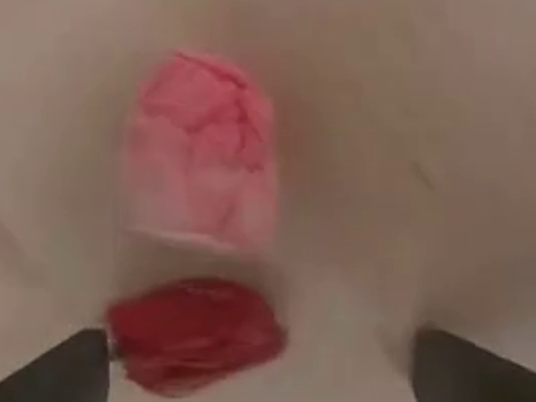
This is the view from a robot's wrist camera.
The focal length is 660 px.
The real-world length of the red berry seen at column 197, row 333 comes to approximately 28 mm.
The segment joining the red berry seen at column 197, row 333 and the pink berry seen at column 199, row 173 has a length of 29 mm.
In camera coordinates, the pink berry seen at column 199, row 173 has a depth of 94 mm.
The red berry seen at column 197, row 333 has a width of 18 mm.
